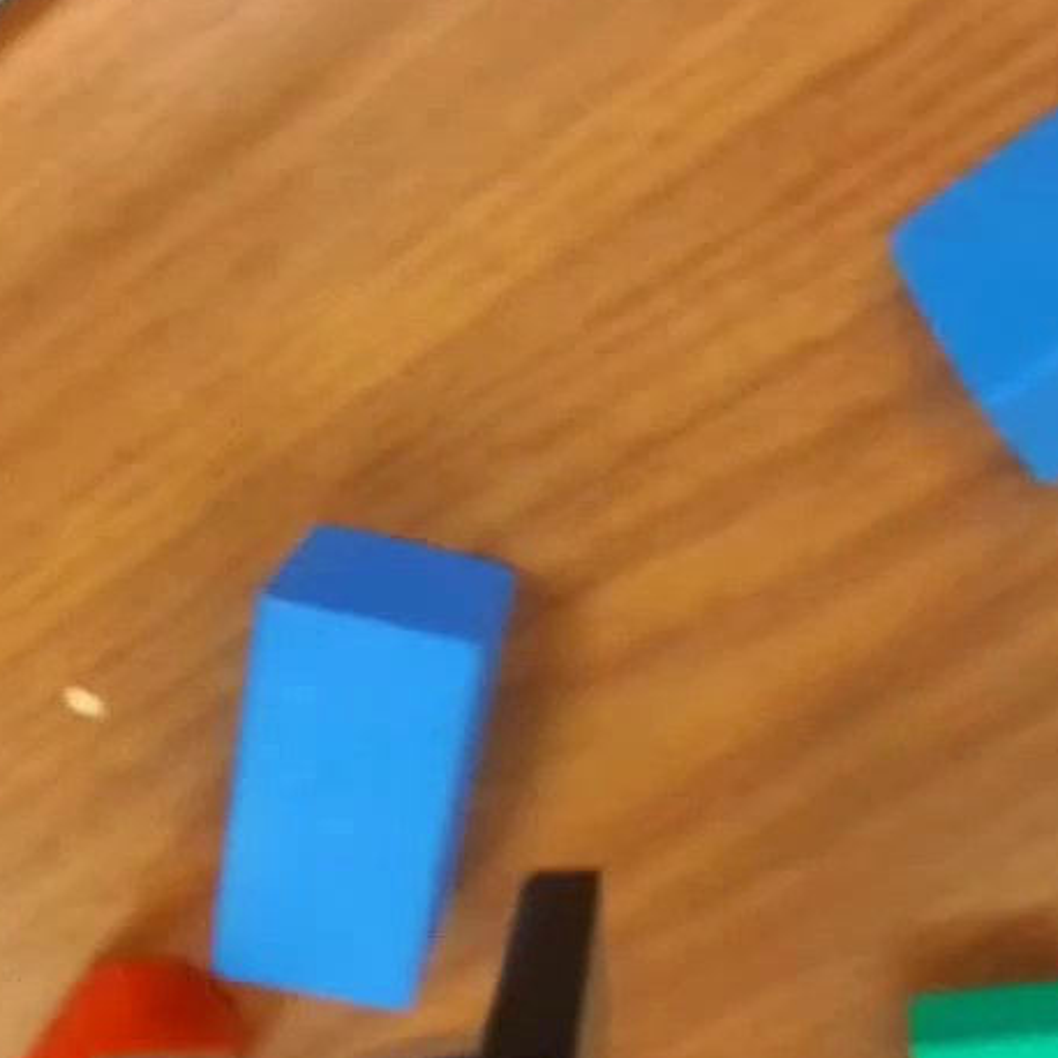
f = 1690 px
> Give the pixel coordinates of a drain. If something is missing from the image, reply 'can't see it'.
can't see it
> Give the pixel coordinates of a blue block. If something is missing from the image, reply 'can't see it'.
(349, 775)
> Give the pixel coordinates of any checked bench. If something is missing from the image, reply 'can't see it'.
can't see it
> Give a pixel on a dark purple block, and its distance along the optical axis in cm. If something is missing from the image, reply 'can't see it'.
can't see it
